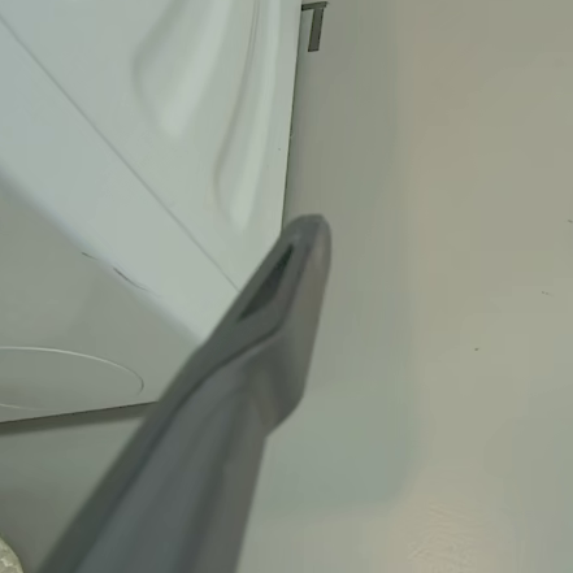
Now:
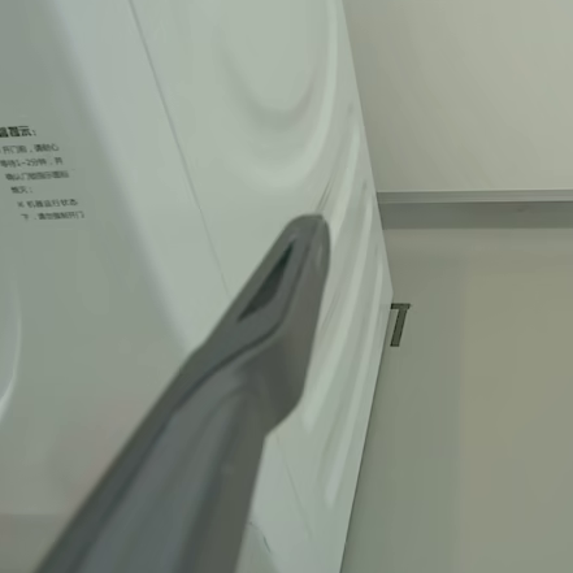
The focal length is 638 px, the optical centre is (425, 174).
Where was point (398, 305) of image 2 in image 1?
[311, 5]
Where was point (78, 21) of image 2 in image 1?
out of view
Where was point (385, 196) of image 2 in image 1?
out of view
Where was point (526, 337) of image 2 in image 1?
[471, 15]
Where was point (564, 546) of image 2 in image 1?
[531, 231]
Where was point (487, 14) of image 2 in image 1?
out of view
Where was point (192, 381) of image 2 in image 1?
on the gripper
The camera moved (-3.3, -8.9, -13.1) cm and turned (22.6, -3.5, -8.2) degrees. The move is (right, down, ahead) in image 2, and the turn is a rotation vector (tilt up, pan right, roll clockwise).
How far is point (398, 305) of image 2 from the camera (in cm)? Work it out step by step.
Match in image 1: (311, 5)
Lens distortion: small
With the camera's turn undone = (311, 5) rotated by (-22.6, 3.5, 8.2) degrees = (360, 249)
Disparity in y = 249 - 305 = -56 px
Pixels from centre = 249 - 174 = 75 px
Depth = (focal length * move down - pixels from centre * move ahead) / disparity = (638 * (-8.9) - 75 * (-13.1)) / (-56) = (-5678.2 - (-982.5)) / (-56) = -4695.7 / (-56) = 83.9 cm
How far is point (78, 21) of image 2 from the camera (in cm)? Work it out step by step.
Match in image 1: out of view, so can't triangulate
Depth ~ 23.8 cm
